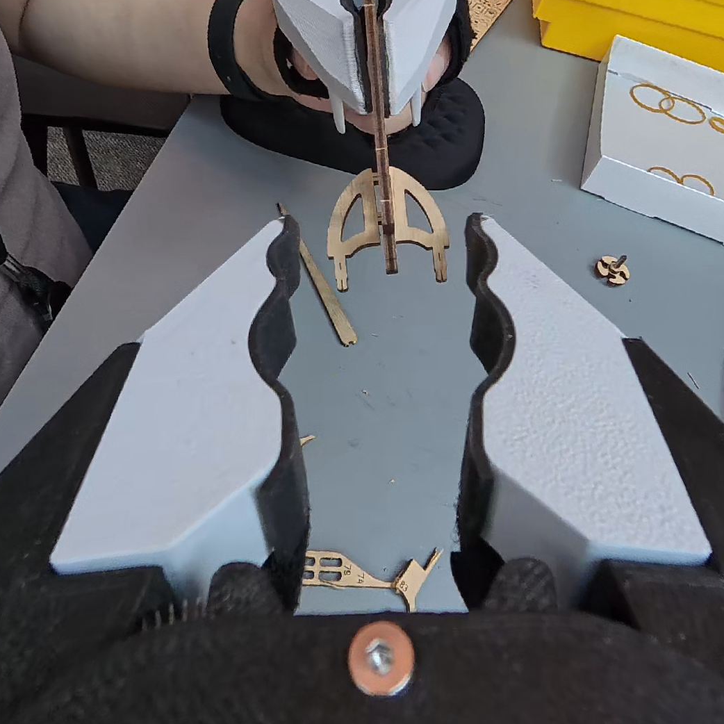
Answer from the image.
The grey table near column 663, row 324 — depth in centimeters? Approximately 33.8 centimetres
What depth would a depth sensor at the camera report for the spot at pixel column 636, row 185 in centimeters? Approximately 36.5 centimetres
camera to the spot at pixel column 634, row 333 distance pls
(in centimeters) Approximately 33.1 centimetres
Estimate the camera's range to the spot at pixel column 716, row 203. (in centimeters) Approximately 35.6 centimetres
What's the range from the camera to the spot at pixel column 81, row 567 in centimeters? Approximately 6.8 centimetres
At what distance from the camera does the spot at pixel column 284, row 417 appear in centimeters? Approximately 8.3 centimetres
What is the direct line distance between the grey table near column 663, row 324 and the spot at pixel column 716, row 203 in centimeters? Approximately 10.2 centimetres
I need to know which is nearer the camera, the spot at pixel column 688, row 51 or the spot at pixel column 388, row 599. The spot at pixel column 388, row 599
